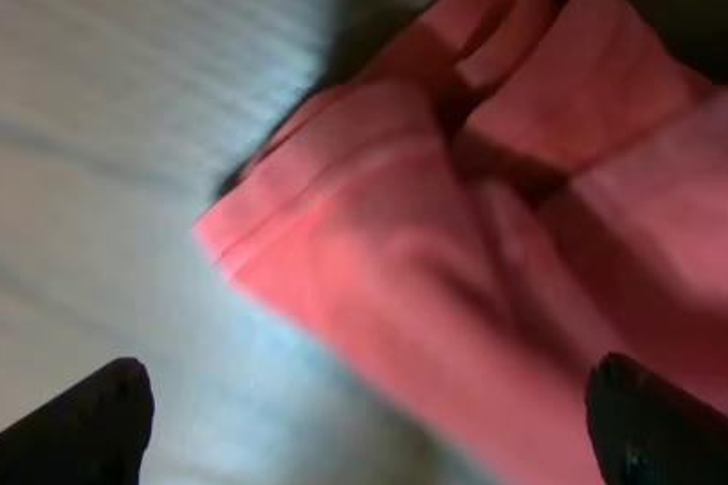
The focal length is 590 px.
Query: Are the gripper and the bunched red cloth at (582, 217) aligned to within 3 cm? Write 1 for yes and 0 for no.
Result: 0
Query: gripper pushed 9 cm where it points... still short of the bunched red cloth at (582, 217)? Write 1 for yes and 0 for no.
Result: 0
